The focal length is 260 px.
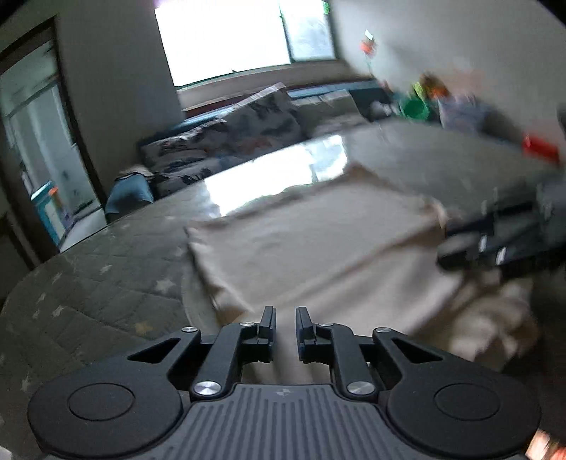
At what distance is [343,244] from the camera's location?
0.26 m

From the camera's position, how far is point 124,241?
0.37 m

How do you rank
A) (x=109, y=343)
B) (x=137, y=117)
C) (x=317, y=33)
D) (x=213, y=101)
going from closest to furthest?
1. (x=109, y=343)
2. (x=137, y=117)
3. (x=213, y=101)
4. (x=317, y=33)

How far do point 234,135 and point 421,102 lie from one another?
5.259 feet

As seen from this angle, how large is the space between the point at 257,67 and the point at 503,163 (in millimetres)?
2777

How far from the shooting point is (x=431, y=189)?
12.81 inches

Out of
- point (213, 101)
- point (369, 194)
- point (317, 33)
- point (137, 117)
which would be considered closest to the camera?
point (369, 194)

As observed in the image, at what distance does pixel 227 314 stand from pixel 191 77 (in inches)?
109.17

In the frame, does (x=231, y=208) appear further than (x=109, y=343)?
Yes

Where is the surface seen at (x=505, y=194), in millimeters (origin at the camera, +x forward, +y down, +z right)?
(175, -50, 204)

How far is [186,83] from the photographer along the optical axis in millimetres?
2132

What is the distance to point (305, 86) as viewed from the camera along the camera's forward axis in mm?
2187

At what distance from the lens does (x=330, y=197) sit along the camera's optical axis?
0.35m

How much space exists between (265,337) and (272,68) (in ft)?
9.70

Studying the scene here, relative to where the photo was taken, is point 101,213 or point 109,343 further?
point 101,213

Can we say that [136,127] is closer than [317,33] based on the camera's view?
Yes

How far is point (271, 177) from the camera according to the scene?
452 millimetres

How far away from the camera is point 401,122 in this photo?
686 millimetres

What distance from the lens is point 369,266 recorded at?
0.21 m

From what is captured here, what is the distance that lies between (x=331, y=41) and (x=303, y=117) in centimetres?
177.8

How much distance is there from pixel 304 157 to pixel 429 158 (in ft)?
0.82

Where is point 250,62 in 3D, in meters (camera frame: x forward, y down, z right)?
(2.295, -2.006, -0.371)

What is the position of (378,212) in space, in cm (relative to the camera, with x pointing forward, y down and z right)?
(29.7, -4.3, 11.1)
